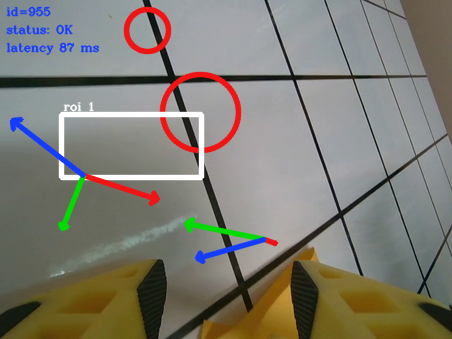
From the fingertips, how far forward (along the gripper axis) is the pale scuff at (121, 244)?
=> 0.7 centimeters
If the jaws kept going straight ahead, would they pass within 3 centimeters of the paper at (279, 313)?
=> no
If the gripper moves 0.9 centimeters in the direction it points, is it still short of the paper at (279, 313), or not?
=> yes
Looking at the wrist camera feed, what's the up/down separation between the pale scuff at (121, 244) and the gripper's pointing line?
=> 0.6 centimeters up
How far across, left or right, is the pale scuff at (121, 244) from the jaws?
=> 3.8 centimeters left
